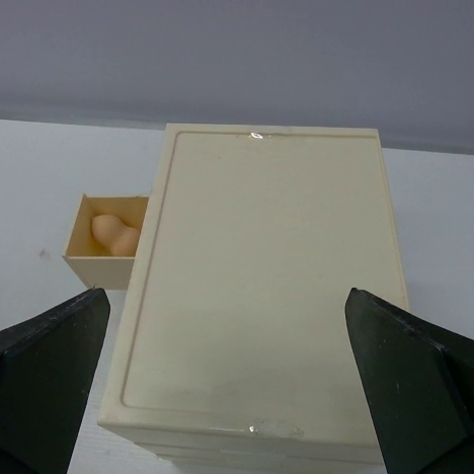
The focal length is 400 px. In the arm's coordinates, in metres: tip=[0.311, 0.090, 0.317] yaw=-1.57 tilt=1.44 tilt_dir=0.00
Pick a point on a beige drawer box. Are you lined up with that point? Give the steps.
Beige drawer box: pixel (269, 220)
Going straight down, the gripper lands at: (231, 362)
Error right in the picture ≈ 0.026 m
Error up in the picture ≈ 0.094 m
Picture right, in the arm's axes = (cos(yaw), sin(yaw)) = (cos(-1.57), sin(-1.57)) = (0.001, -1.000)
Picture up, in the arm's axes = (-sin(yaw), cos(yaw)) = (1.000, 0.001)
Move = error right · picture right + error up · picture up = 0.026 · (0.001, -1.000) + 0.094 · (1.000, 0.001) = (0.094, -0.026) m
New position = tip + move = (0.311, 0.090) + (0.094, -0.026) = (0.405, 0.064) m
Distance to move = √(0.094² + (-0.026)²) = 0.098 m
Lined up (within 0.02 m)? 0.098 ≥ 0.02, so no
